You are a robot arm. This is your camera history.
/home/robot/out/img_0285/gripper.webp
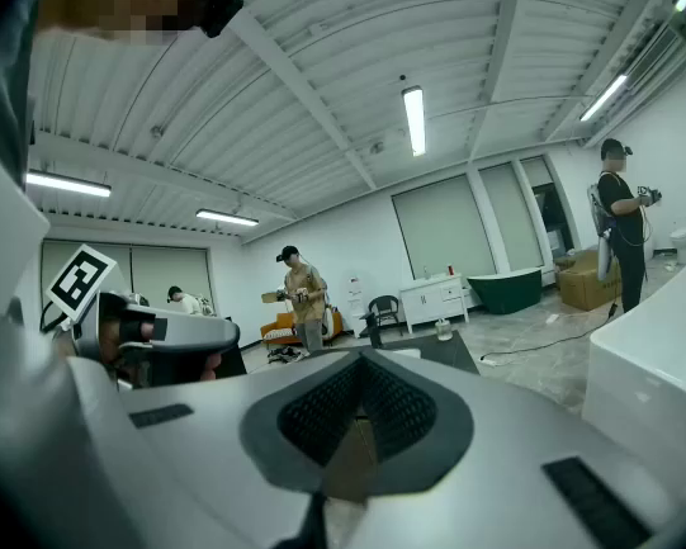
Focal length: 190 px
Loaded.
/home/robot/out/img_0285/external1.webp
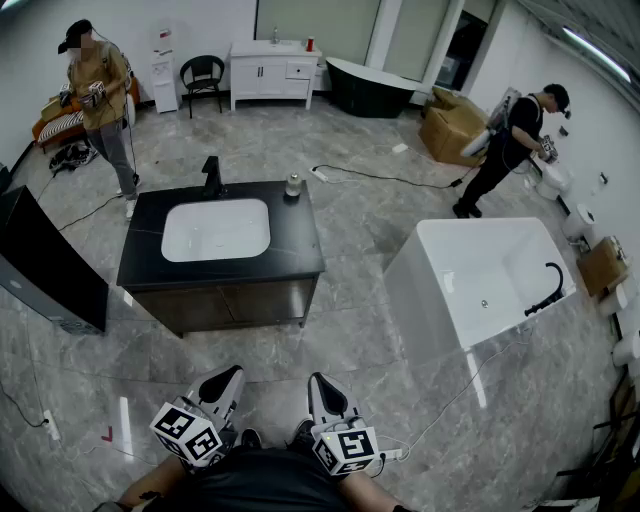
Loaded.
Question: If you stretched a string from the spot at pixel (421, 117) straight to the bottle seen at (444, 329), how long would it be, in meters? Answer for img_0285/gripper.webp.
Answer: roughly 2.04 metres

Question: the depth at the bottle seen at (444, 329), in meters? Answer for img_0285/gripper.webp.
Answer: About 0.76 metres.

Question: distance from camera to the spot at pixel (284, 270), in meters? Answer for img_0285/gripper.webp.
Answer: 4.59 metres.

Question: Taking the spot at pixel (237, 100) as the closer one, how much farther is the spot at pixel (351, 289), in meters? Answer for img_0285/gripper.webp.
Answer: Depth difference is 2.34 metres.

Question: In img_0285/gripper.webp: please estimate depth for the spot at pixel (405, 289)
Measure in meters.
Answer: It's 3.01 metres away.

